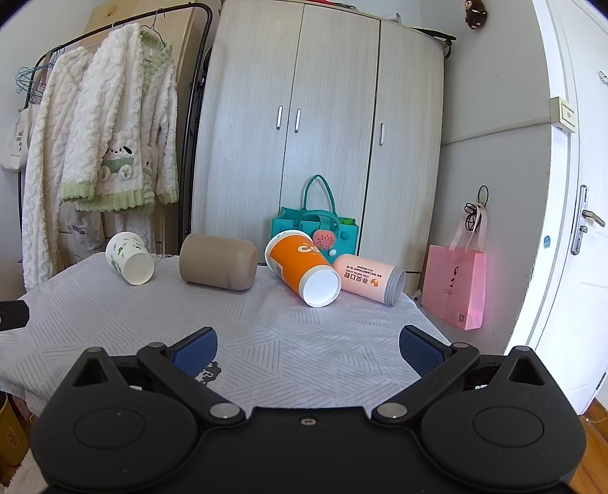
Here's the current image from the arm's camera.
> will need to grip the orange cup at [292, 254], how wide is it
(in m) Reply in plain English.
Edge to edge, the orange cup at [292, 254] spans 0.067 metres.
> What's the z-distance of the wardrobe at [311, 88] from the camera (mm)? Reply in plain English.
The distance from the camera to the wardrobe at [311, 88] is 983 millimetres.
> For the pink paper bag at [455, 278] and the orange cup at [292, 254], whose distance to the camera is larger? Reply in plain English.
Of the pink paper bag at [455, 278] and the orange cup at [292, 254], the one farther from the camera is the pink paper bag.
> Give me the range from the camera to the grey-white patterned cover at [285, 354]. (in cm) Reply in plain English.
From the viewpoint of this photo, the grey-white patterned cover at [285, 354] is 27.6 centimetres away.
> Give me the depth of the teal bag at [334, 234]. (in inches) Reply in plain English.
In camera coordinates, the teal bag at [334, 234] has a depth of 37.4 inches.
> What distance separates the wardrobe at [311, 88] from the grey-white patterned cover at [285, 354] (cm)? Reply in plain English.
The Euclidean distance from the wardrobe at [311, 88] to the grey-white patterned cover at [285, 354] measures 107.1 centimetres.
